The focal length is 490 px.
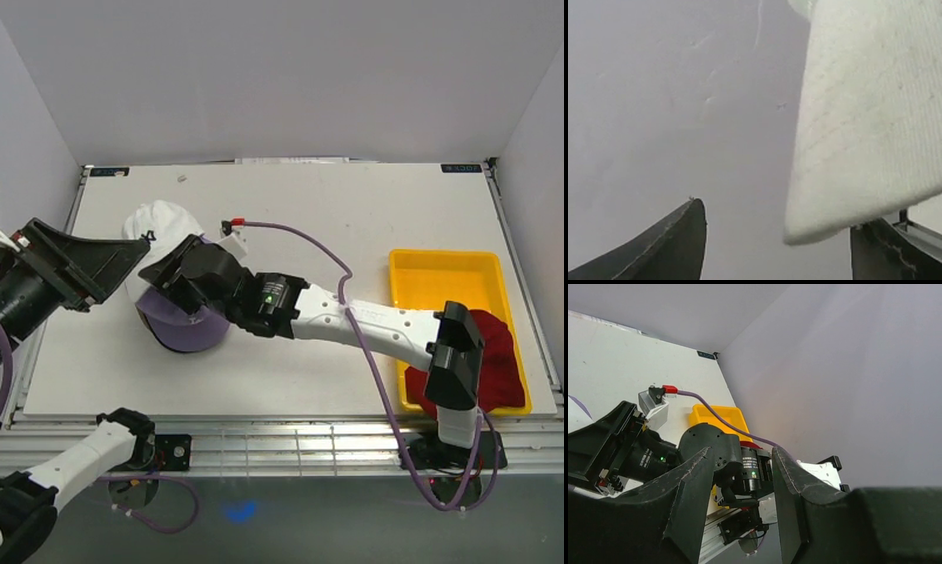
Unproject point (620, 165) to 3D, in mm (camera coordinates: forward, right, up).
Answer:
(503, -133, -26)

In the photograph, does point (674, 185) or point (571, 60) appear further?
point (674, 185)

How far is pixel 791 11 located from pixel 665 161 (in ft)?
0.68

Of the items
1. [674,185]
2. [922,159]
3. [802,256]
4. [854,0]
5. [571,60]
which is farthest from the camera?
[802,256]

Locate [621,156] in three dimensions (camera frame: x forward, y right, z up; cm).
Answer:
(50.2, -13.2, -1.7)

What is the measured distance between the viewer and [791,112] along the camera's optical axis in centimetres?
55.3

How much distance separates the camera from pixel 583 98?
1.584 feet

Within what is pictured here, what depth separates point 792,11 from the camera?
535 mm

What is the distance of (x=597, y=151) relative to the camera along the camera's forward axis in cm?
49.4

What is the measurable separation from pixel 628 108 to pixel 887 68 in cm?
43.0

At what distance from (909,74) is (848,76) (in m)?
0.02

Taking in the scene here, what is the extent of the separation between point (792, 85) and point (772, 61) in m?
0.04

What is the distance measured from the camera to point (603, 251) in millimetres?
511

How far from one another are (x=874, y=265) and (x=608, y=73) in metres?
0.42

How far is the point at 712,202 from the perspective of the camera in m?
0.54

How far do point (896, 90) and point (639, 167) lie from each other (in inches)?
17.42

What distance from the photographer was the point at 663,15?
0.49 metres

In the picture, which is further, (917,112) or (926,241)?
(926,241)

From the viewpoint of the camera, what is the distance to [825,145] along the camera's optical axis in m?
0.11

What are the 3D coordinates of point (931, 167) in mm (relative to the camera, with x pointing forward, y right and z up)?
(83, 30, -5)

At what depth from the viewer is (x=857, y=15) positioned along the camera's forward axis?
4.13 inches

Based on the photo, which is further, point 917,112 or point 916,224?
point 916,224

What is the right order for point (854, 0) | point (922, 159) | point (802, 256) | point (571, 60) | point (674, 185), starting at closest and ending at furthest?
1. point (922, 159)
2. point (854, 0)
3. point (571, 60)
4. point (674, 185)
5. point (802, 256)
